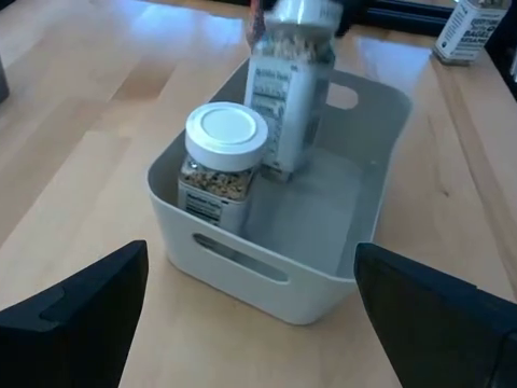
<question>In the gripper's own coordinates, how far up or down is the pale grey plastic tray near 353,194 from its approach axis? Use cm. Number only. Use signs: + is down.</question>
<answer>4.7</answer>
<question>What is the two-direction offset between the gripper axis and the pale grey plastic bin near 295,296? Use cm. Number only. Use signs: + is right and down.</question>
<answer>3.8, 6.6</answer>
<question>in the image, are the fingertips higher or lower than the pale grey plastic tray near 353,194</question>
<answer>lower</answer>
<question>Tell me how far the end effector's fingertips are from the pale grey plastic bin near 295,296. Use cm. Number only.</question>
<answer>10.4</answer>
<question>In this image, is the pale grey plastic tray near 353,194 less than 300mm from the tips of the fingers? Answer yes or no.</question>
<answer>yes</answer>
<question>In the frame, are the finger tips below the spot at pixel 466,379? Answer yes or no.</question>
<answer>no</answer>
